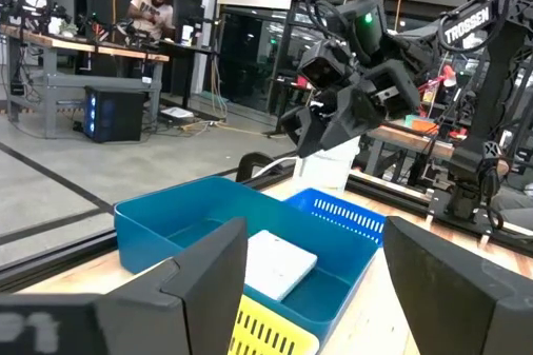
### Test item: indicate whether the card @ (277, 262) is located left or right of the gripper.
left

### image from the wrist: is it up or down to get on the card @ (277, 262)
Shift down, then it points at the card @ (277, 262).

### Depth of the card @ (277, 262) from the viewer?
The card @ (277, 262) sits about 393 millimetres away.

